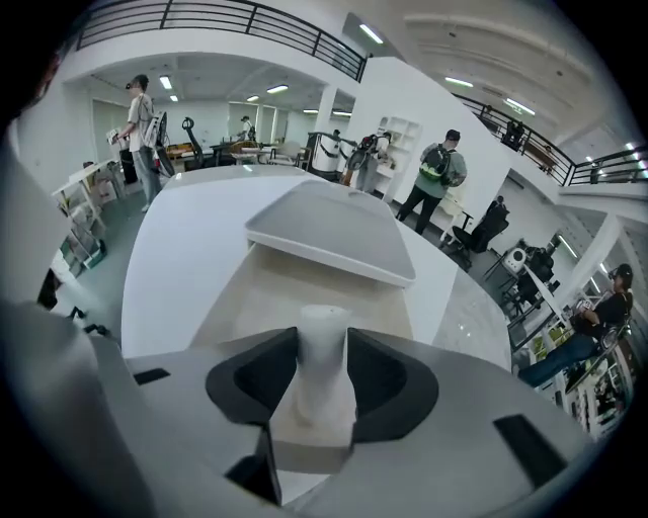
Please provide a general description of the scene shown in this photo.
The photo is a wide, fisheye view of a bright indoor workspace with white walls and an upper level edged by dark railings. A white table occupies the centre, with an open-topped, light-coloured box and a flat, pale panel resting on it. Several people are standing or sitting around the room among desks, chairs and equipment.

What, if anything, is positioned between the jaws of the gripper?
A plain white cylindrical object

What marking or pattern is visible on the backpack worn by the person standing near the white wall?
A bright green patch on a dark backpack

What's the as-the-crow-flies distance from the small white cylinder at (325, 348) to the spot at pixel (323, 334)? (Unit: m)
0.02 meters

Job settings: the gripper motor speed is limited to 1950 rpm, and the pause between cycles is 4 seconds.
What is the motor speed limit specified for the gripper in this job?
1950 rpm

